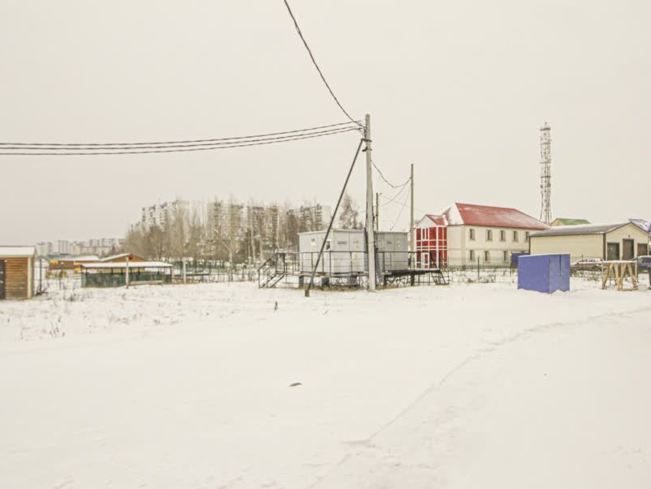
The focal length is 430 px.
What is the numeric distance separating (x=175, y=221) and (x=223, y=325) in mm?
60387

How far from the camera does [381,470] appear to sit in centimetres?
329

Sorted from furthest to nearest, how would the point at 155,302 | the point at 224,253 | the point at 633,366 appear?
1. the point at 224,253
2. the point at 155,302
3. the point at 633,366

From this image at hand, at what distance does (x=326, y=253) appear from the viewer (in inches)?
851

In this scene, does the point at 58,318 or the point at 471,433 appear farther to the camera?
the point at 58,318

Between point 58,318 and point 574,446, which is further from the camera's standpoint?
point 58,318

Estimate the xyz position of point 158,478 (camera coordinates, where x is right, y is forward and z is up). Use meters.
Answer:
(-1.22, 3.15, -1.71)

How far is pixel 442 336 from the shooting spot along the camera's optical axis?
8.51 m

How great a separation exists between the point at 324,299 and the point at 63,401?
40.7 ft

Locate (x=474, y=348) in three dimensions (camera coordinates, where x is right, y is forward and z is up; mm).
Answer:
(2564, 7465, -1792)

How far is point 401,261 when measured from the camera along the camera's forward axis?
78.2 ft

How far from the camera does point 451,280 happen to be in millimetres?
26473

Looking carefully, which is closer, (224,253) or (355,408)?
(355,408)

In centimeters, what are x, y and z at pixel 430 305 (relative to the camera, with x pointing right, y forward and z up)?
(328, 1349, -191)

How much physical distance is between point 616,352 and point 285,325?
6.35 m

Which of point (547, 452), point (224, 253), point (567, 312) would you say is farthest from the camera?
point (224, 253)

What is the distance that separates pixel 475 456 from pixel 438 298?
12.7 metres

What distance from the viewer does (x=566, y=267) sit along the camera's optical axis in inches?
683

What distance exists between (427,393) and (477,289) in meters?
14.4

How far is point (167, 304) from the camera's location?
54.4ft

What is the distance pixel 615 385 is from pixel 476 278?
23.7 metres

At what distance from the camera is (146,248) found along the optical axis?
2776 inches

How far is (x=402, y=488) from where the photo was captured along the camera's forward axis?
9.91 feet
